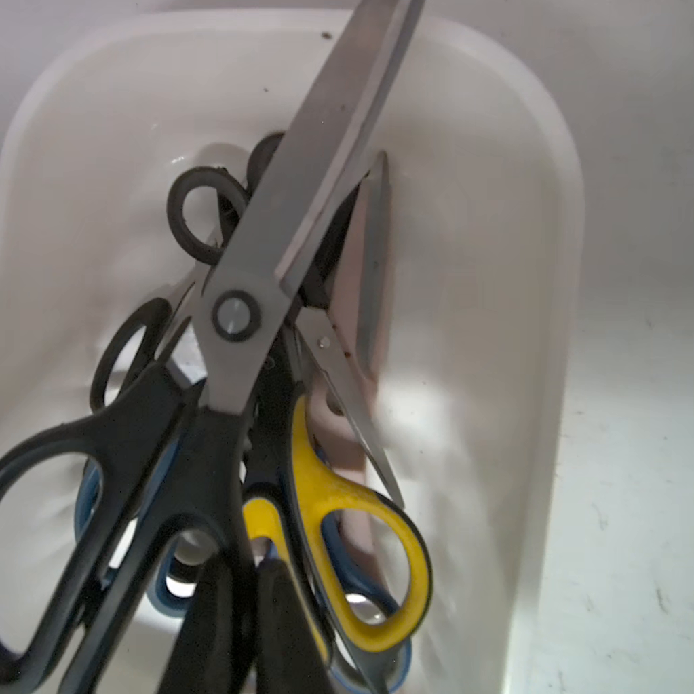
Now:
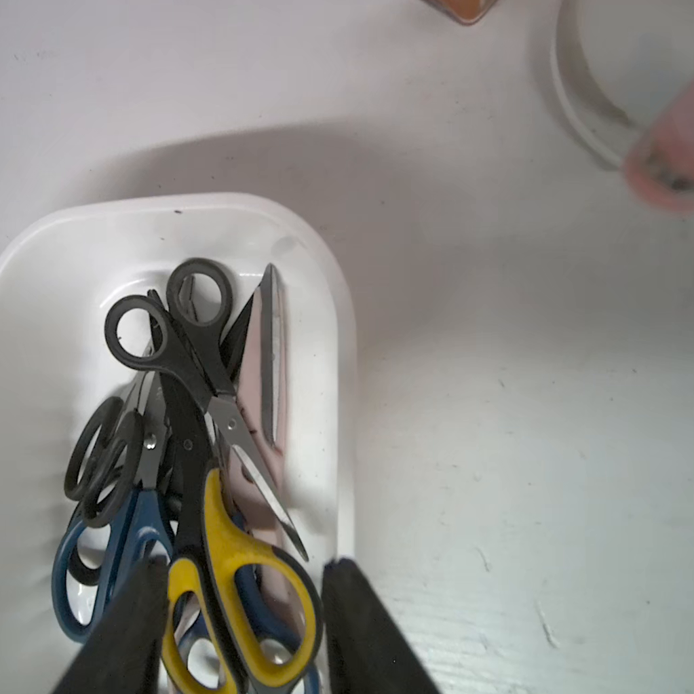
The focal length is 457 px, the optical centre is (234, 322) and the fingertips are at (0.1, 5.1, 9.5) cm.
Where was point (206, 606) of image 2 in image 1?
[289, 555]
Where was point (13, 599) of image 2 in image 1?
[26, 532]
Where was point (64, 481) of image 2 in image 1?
[89, 397]
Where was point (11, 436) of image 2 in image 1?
[28, 330]
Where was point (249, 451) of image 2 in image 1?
[342, 378]
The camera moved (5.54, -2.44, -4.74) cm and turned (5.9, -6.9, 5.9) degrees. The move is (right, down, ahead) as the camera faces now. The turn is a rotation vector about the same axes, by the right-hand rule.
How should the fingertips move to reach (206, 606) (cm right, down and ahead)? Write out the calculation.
Match in image 1: (289, 555)
Lens distortion: small
Without the rotation = (289, 555) rotated by (-5.9, 6.9, -5.9) degrees = (380, 614)
Parallax in x = 380 - 206 = 174 px
Pixels from centre = 380 - 234 = 146 px
Depth = (focal length · move right - pixels from centre · move ahead) / parallax = (457 · 5.54 - 146 · (-4.74)) / 174 = (2531.78 - (-692.04)) / 174 = 3223.82 / 174 = 18.5 cm
Right of the camera ≈ -1.1 cm
Down from the camera ≈ 10.7 cm
From the fingertips = (right, down, depth) - fingertips = (-1.1, 10.7, 18.5) - (0.1, 5.1, 9.5) = (-1.2, 5.6, 9.0) cm
Between the fingers? no
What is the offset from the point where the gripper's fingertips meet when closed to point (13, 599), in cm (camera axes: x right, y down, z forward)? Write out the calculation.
Match in image 1: (26, 532)
Lens distortion: small
Without the rotation = (26, 532) rotated by (-5.9, 6.9, -5.9) degrees = (105, 599)
Parallax in x = 105 - 13 = 92 px
Pixels from centre = 105 - 234 = -129 px
Depth = (focal length · move right - pixels from centre · move ahead) / parallax = (457 · 5.54 - (-129) · (-4.74)) / 92 = (2531.78 - 611.46) / 92 = 1920.32 / 92 = 20.9 cm
Right of the camera ≈ -10.1 cm
Down from the camera ≈ 11.8 cm
From the fingertips = (right, down, depth) - fingertips = (-10.1, 11.8, 20.9) - (0.1, 5.1, 9.5) = (-10.2, 6.7, 11.4) cm
Between the fingers? no
